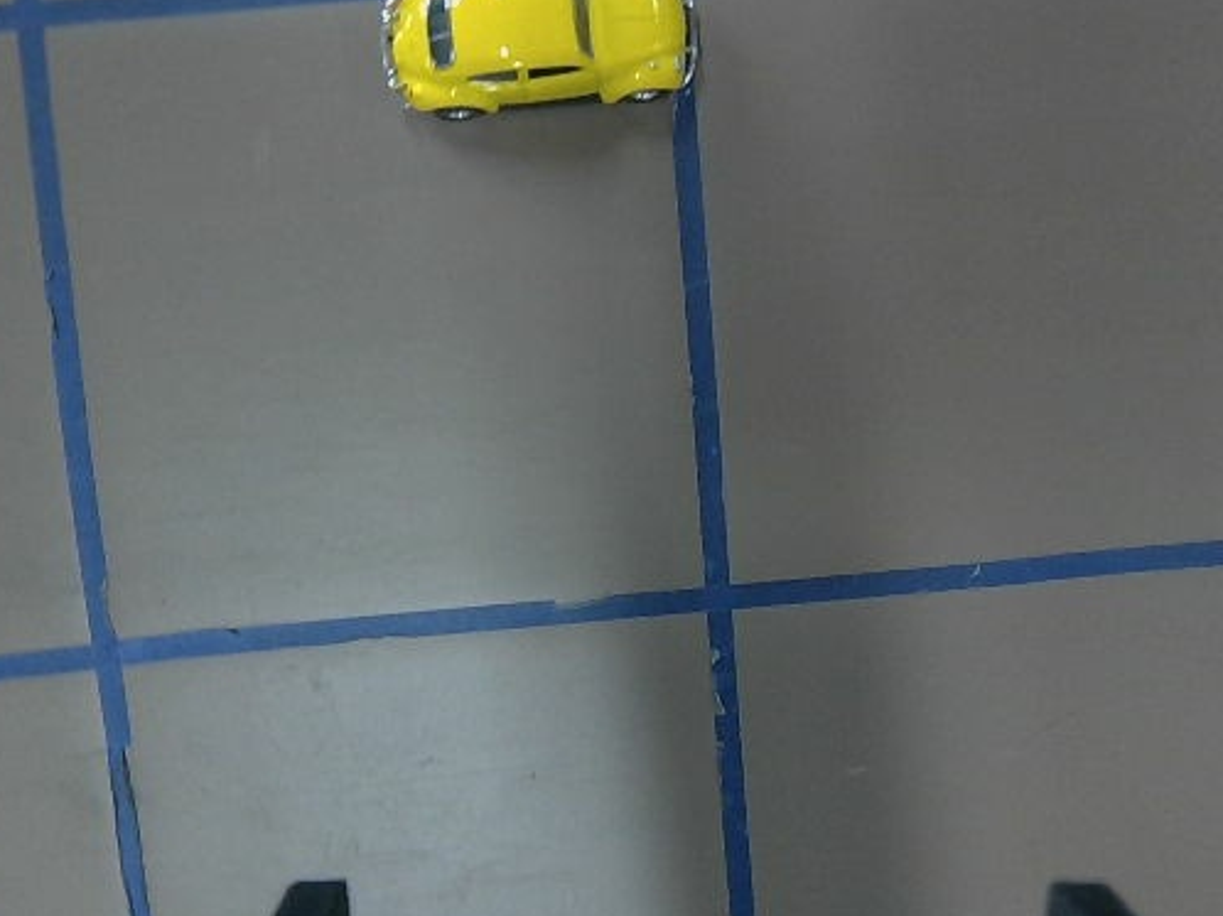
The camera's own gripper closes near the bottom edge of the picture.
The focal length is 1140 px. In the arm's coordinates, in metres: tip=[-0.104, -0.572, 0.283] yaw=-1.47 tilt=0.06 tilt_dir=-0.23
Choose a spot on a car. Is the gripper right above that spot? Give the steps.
Car: at (509, 35)
Spot straight below the gripper: (624, 606)
Error right in the picture ≈ -0.036 m
Error up in the picture ≈ 0.206 m
Picture right, in the arm's axes = (cos(yaw), sin(yaw)) = (cos(-1.47), sin(-1.47)) = (0.101, -0.995)
Picture up, in the arm's axes = (-sin(yaw), cos(yaw)) = (0.995, 0.101)
Move = error right × picture right + error up × picture up = -0.036 × (0.101, -0.995) + 0.206 × (0.995, 0.101) = (0.201, 0.057) m
Target = tip + move = (-0.104, -0.572) + (0.201, 0.057) = (0.097, -0.515) m
Distance to move = √(0.201² + 0.057²) = 0.209 m
Lined up (within 0.02 m)? 0.209 ≥ 0.02, so no
